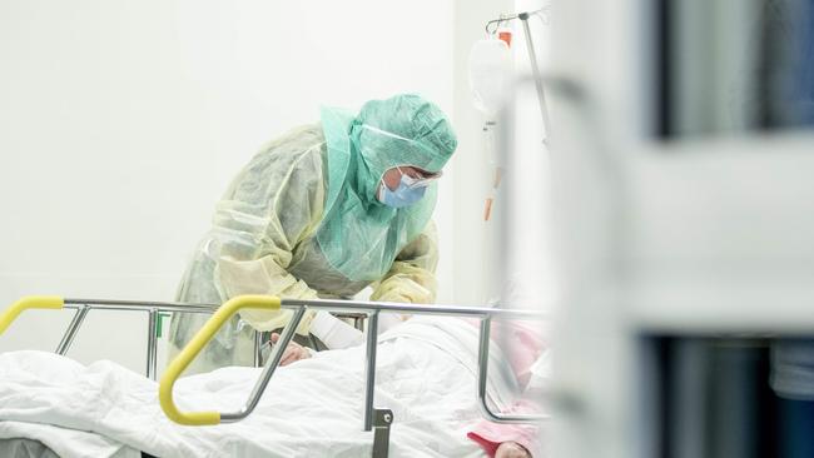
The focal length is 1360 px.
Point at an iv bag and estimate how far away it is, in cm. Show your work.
Pixel: (490, 74)
Edge pixels: (489, 115), (491, 38)
Apparent span = √((491 − 489)² + (115 − 38)²) = 77 px
Actual span ≈ 19.2 cm
Depth = focal length × actual span ÷ apparent span = 1360 × 19.2 ÷ 77 = 339.1 cm
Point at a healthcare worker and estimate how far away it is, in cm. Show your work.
Pixel: (322, 223)
Edge pixels: (169, 346), (447, 123)
Apparent span = √((447 − 169)² + (346 − 123)²) = 356 px
Actual span ≈ 84.8 cm
Depth = focal length × actual span ÷ apparent span = 1360 × 84.8 ÷ 356 = 324.0 cm
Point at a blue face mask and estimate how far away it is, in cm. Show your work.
Pixel: (402, 193)
Edge pixels: (378, 199), (427, 184)
Apparent span = √((427 − 378)² + (199 − 184)²) = 51 px
Actual span ≈ 12.2 cm
Depth = focal length × actual span ÷ apparent span = 1360 × 12.2 ÷ 51 = 325.3 cm
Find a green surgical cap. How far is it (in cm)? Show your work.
Pixel: (362, 174)
Edge pixels: (347, 277), (406, 94)
Apparent span = √((406 − 347)² + (277 − 94)²) = 192 px
Actual span ≈ 46.0 cm
Depth = focal length × actual span ÷ apparent span = 1360 × 46.0 ÷ 192 = 325.8 cm
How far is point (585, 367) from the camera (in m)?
1.41
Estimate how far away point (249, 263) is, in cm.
306.7
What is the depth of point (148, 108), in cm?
395.0
